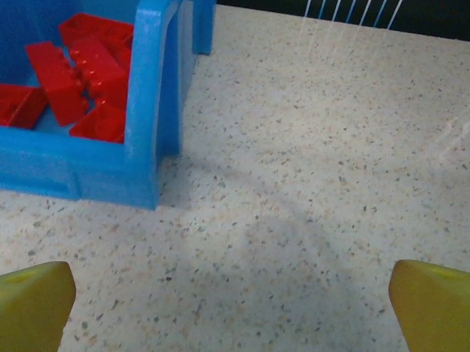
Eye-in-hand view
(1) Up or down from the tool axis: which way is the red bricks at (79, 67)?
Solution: Up.
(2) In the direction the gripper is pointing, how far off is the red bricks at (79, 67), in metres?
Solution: 0.172 metres.
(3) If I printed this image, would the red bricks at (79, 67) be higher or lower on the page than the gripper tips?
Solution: Higher.
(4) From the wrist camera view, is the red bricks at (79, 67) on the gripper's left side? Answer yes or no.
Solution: Yes.
